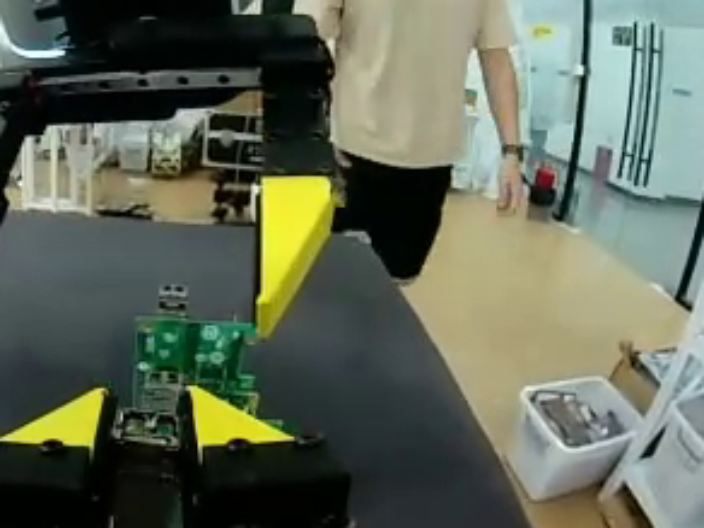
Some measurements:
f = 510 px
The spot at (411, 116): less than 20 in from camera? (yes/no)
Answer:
No
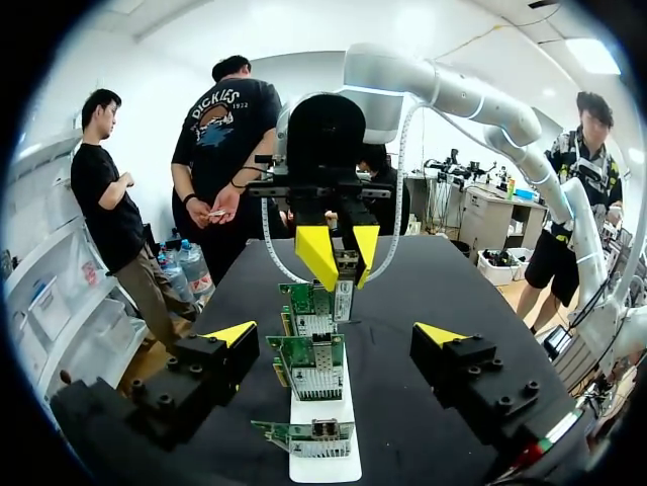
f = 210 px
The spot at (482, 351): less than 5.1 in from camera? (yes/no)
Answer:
Yes
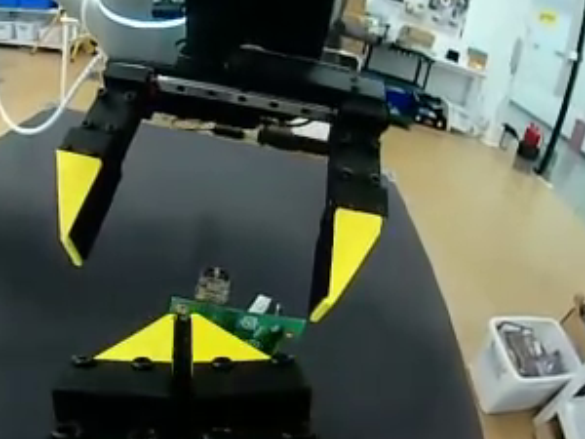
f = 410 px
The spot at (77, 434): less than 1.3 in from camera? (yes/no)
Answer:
No
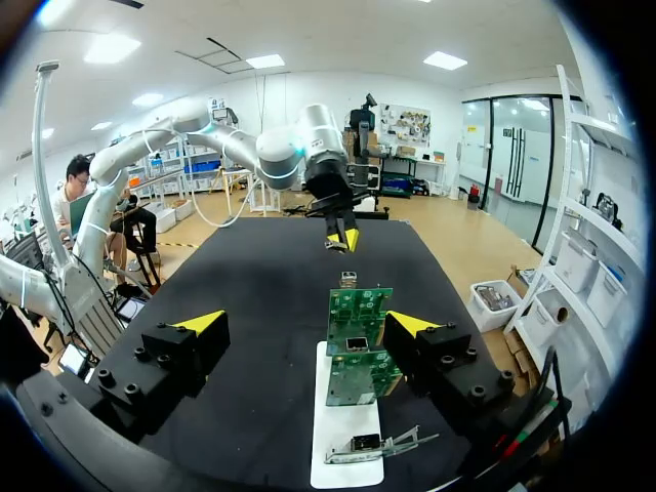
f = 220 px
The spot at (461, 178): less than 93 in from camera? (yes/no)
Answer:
No
